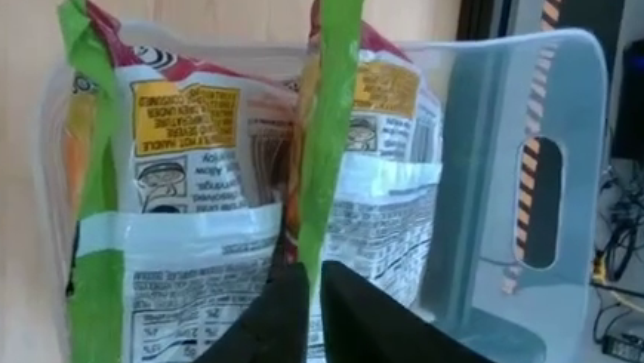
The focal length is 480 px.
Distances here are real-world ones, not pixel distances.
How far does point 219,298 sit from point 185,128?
0.038 m

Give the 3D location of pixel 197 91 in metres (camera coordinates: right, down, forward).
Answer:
(-0.025, -0.018, 0.095)

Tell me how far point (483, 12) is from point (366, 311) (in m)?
0.215

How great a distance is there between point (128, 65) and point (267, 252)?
0.051 m

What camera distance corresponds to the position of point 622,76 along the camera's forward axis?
81.52 inches

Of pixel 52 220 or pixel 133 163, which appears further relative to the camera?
pixel 52 220

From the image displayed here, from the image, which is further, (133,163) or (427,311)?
(427,311)

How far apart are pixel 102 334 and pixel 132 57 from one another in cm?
5.4

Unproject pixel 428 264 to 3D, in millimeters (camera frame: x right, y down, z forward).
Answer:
(57, 46, 270)

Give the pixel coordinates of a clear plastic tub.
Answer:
[514,196]

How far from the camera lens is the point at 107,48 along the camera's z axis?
0.263 ft

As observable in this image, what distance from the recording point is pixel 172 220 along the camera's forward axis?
92 mm

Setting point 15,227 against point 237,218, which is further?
point 15,227

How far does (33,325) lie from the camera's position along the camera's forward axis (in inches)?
6.13

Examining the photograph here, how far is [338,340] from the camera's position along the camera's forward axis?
0.086 m

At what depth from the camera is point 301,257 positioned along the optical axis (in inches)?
4.47

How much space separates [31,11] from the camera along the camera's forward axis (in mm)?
145

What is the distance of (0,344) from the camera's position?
0.493 feet
